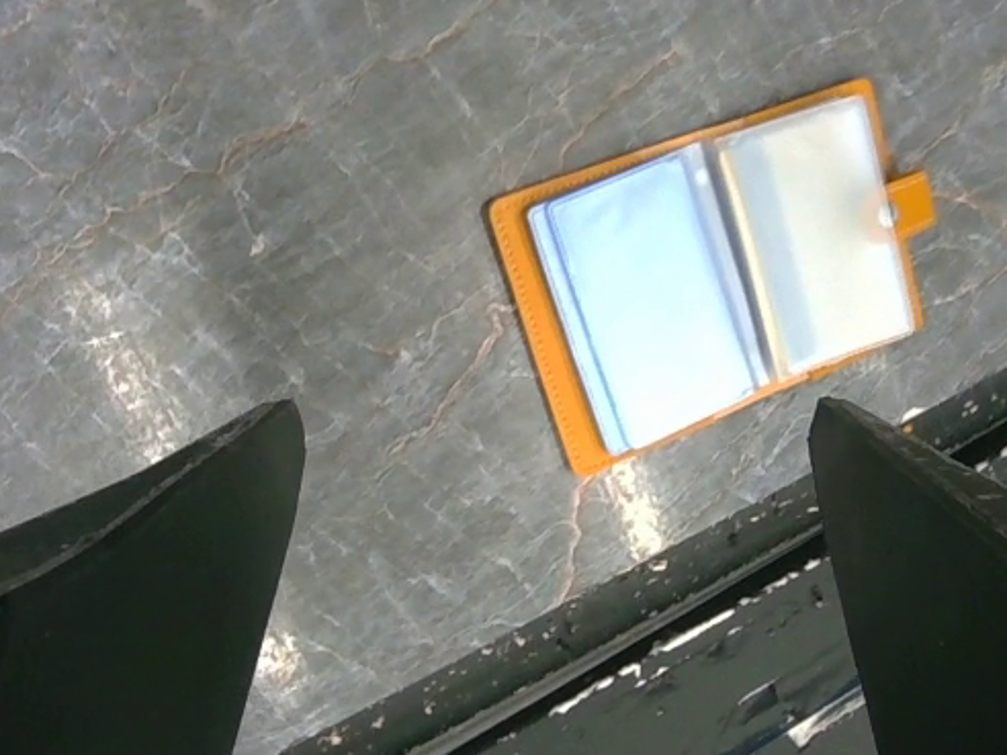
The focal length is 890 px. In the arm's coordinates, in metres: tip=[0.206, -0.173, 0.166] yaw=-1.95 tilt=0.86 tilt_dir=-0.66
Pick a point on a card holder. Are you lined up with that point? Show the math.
Card holder: at (688, 252)
Where the gripper would land, going straight down: (415, 340)
Gap right in the picture ≈ 0.096 m
Gap up in the picture ≈ 0.030 m
Picture right, in the arm's axes = (cos(yaw), sin(yaw)) = (cos(-1.95), sin(-1.95)) = (-0.370, -0.929)
Picture up, in the arm's axes = (-sin(yaw), cos(yaw)) = (0.929, -0.370)
Move = gap right · picture right + gap up · picture up = 0.096 · (-0.370, -0.929) + 0.030 · (0.929, -0.370) = (-0.008, -0.100) m
Goal = tip + move = (0.206, -0.173) + (-0.008, -0.100) = (0.198, -0.273) m
Length of the move = √((-0.008)² + (-0.100)²) = 0.100 m
Lined up (within 0.02 m)? 0.100 ≥ 0.02, so no
